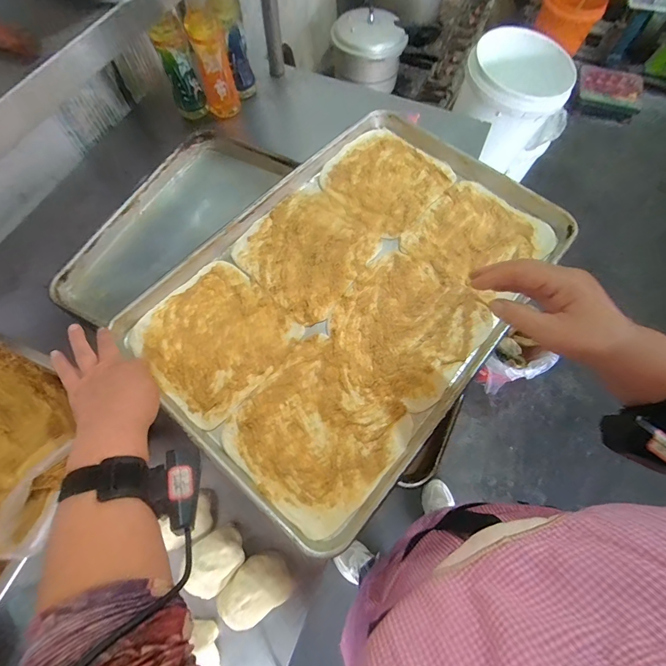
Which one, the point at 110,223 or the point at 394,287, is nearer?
the point at 394,287

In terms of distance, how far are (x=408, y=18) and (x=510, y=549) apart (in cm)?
182.7

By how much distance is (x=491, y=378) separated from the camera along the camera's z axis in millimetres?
1226

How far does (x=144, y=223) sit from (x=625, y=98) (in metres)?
2.377

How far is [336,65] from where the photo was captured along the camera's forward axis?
4.689 feet

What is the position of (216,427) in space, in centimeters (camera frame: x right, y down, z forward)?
(-14.2, 11.5, 43.1)

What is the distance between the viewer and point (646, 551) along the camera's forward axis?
8.86 inches

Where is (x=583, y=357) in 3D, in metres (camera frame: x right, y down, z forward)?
(0.210, 0.020, 0.297)

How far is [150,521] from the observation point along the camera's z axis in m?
0.284

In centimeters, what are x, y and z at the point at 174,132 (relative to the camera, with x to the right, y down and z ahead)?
(-39.0, -49.2, 86.9)

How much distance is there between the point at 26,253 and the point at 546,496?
63.89 inches

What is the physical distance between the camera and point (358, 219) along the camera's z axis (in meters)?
0.555

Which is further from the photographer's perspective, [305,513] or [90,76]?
[90,76]

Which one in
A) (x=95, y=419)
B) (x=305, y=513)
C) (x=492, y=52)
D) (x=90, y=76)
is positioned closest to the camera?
(x=95, y=419)

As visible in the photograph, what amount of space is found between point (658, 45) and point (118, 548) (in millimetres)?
2494

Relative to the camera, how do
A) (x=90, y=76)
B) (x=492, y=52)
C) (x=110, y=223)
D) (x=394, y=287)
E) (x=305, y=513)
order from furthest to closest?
(x=492, y=52) > (x=90, y=76) > (x=110, y=223) > (x=394, y=287) > (x=305, y=513)

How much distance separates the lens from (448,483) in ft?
4.082

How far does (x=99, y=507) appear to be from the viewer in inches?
10.60

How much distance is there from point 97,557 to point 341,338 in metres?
0.331

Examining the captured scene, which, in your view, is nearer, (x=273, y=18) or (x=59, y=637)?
(x=59, y=637)

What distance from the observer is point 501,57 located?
3.794 ft

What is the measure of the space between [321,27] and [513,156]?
0.966 metres

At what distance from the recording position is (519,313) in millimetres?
311
